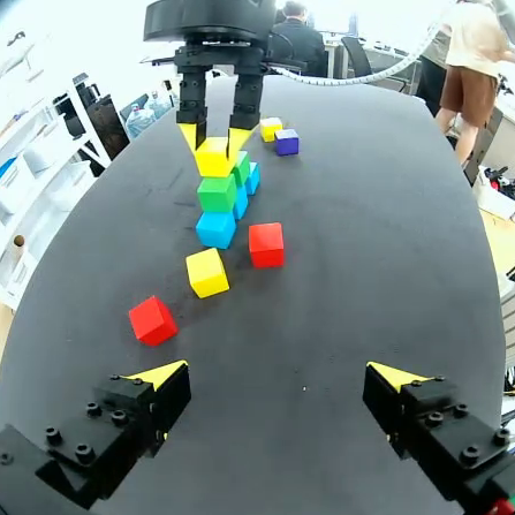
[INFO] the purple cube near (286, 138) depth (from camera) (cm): 30.4
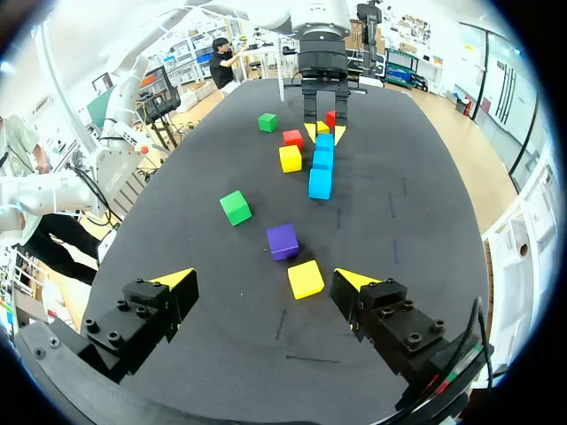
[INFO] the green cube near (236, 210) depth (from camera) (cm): 23.5
